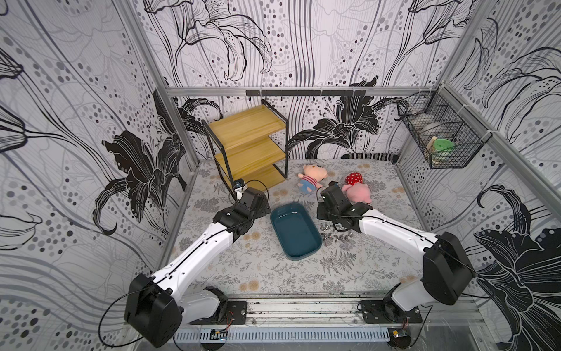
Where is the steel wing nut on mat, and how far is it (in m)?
(325, 228), 0.962 m
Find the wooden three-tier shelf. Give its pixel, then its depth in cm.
(251, 144), 108.4 cm
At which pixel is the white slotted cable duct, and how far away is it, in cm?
(183, 334), 71.9 cm
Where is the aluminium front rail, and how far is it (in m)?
(317, 312), 0.763 m
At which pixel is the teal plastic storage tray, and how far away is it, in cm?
(299, 239), 92.8 cm
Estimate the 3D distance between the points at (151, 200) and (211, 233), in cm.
52.6
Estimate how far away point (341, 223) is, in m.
0.639
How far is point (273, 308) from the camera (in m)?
0.771
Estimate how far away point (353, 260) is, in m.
0.871
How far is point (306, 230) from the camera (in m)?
0.947
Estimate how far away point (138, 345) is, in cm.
70.2
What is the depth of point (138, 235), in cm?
81.0
